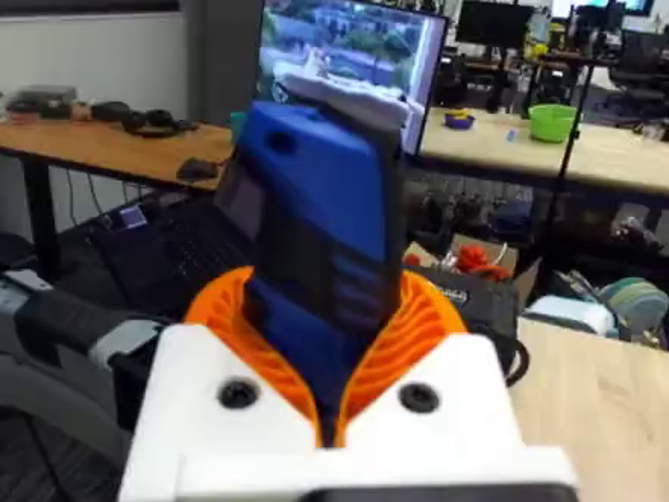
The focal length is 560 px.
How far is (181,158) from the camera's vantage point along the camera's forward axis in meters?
1.752

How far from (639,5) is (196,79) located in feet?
17.176

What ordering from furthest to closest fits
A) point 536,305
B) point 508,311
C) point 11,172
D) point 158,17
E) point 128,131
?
point 158,17
point 11,172
point 128,131
point 536,305
point 508,311

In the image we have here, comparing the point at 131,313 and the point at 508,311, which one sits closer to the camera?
the point at 131,313

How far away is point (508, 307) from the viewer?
0.867m

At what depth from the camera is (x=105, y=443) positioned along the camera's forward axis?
450 mm

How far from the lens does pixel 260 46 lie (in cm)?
170.1

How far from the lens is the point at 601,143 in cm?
251.4

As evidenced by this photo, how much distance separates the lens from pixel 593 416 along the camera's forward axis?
705 mm

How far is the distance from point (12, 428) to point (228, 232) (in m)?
1.207

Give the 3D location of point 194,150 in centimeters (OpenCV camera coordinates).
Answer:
(-46.7, -33.5, 182.8)

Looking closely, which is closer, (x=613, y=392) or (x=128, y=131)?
(x=613, y=392)

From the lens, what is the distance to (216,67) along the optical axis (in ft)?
10.323

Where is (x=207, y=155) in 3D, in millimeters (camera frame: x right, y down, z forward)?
(-416, -312, 1786)

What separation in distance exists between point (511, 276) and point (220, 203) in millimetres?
640

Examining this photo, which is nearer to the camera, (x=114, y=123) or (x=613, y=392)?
(x=613, y=392)

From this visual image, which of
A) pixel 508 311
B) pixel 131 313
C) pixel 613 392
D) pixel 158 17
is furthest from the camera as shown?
pixel 158 17

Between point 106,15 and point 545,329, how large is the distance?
2585 mm

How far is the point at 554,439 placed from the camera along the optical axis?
0.662 metres

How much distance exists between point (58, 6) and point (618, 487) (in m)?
2.661

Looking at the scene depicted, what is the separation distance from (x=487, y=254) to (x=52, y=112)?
170.8 cm

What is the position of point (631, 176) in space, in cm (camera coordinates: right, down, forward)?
(108.5, -27.3, 207.2)

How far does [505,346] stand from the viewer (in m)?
0.767
